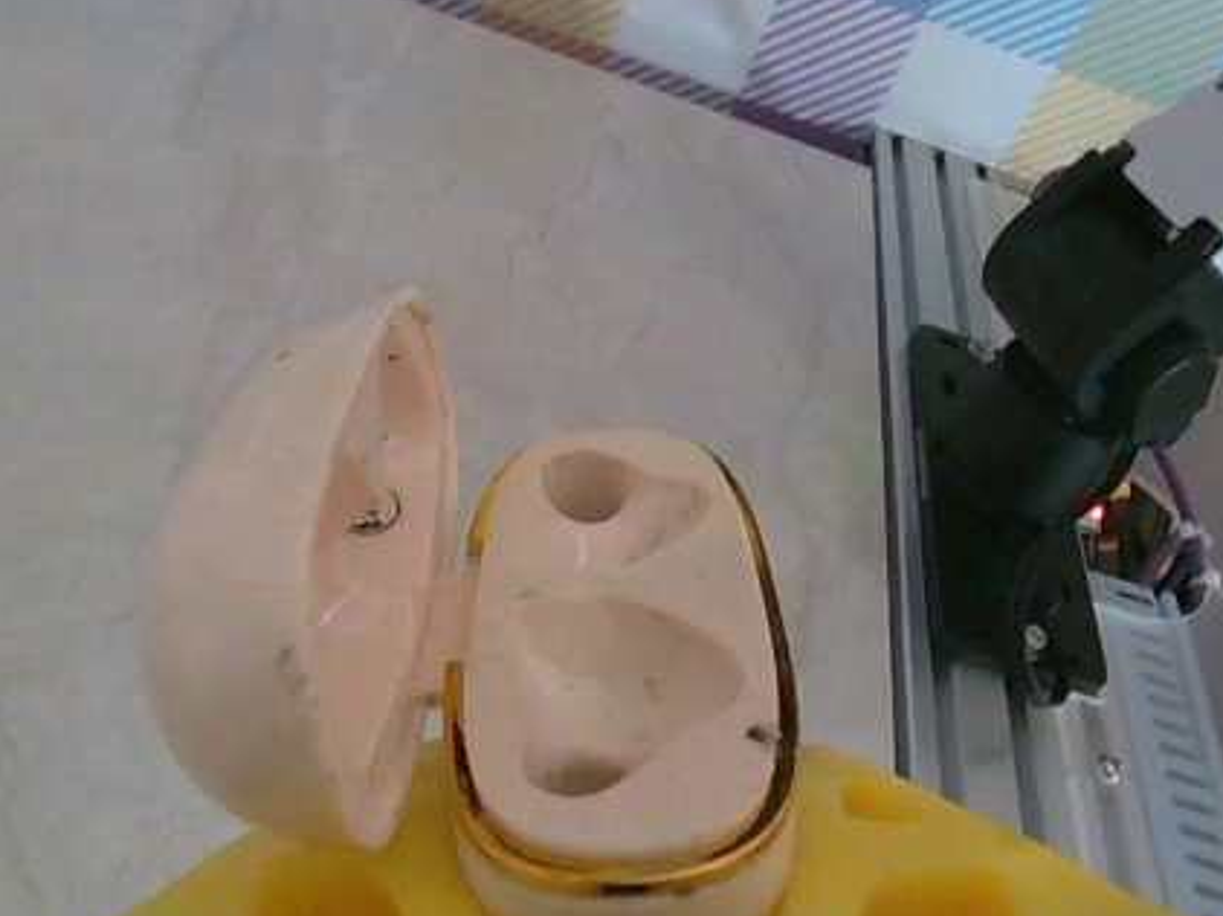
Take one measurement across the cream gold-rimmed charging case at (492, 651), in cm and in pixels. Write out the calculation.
Physical size ≈ 4.5 cm
Edges: (223, 419), (777, 898)
Size in pixels = √((777 - 223)² + (898 - 419)²) = 732 px
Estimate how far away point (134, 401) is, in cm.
39.4
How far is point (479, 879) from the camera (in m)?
0.066
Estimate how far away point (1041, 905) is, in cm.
6.6
